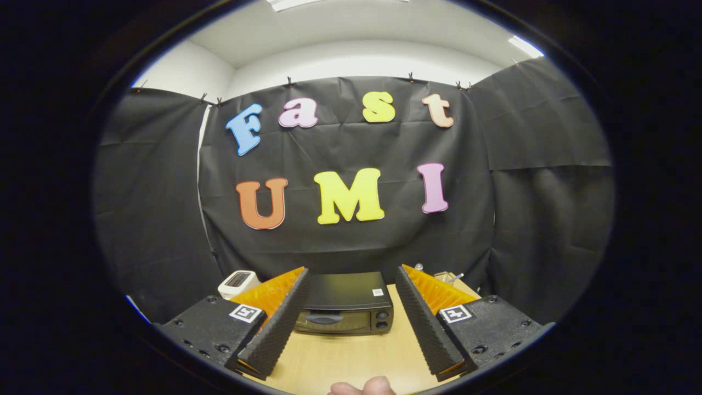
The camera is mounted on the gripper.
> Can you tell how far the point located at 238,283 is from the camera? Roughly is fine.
About 20 inches
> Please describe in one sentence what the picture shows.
The picture shows a fisheye view between two gripper jaws of a black toaster oven on a table, with colourful letters spelling "Fast UMI" on a black curtain behind it and fingertips at the bottom edge.
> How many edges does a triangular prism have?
Nine edges
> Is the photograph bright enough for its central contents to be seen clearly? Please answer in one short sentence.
Yes, the central area is well lit and clearly visible.
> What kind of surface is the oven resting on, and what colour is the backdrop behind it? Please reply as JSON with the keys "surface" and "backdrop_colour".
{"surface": "light wooden table", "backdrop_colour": "black"}
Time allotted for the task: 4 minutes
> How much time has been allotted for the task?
4 minutes
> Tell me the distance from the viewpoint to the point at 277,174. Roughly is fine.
About 34 inches
